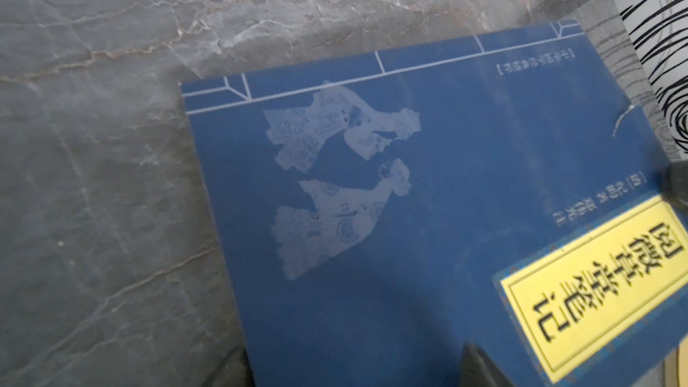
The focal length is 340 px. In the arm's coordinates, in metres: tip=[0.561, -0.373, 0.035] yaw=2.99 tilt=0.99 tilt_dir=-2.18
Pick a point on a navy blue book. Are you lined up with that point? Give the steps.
Navy blue book: at (402, 251)
Where the gripper would land if lowered straight down: (359, 357)
Gap right in the picture ≈ 0.012 m
Gap up in the picture ≈ 0.027 m
Picture right, in the arm's axes = (cos(yaw), sin(yaw)) = (cos(2.99), sin(2.99)) = (-0.989, 0.151)
Picture up, in the arm's axes = (-sin(yaw), cos(yaw)) = (-0.151, -0.989)
Move = gap right * picture right + gap up * picture up = 0.012 * (-0.989, 0.151) + 0.027 * (-0.151, -0.989) = (-0.016, -0.025) m
New position = tip + move = (0.561, -0.373) + (-0.016, -0.025) = (0.545, -0.398) m
Length of the move = sqrt((-0.016)^2 + (-0.025)^2) = 0.030 m
Lined up (within 0.02 m)? 0.030 >= 0.02, so no
